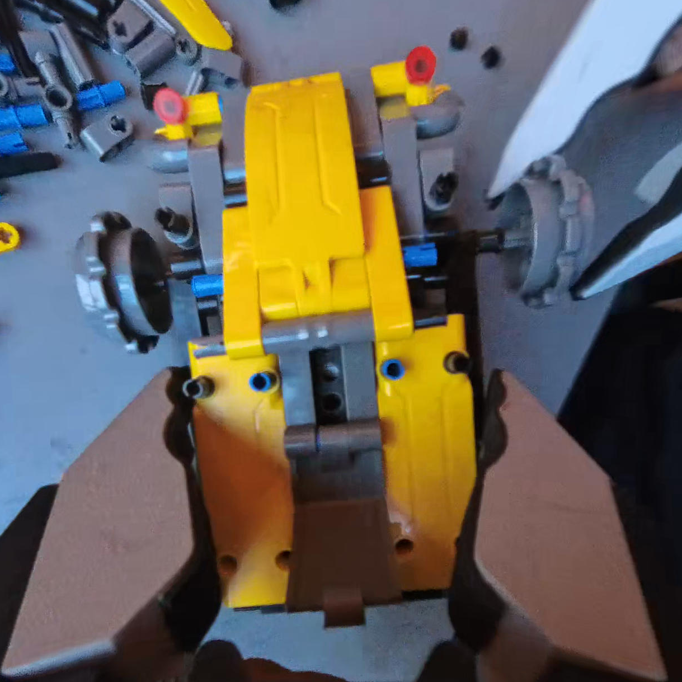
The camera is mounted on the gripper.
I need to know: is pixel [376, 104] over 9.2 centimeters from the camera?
Yes
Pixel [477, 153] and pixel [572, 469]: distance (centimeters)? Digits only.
17.6
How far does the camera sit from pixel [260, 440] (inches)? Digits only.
4.5
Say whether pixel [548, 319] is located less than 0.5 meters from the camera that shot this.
Yes
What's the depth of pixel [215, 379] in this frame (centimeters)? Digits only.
11.4
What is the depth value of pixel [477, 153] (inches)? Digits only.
8.9
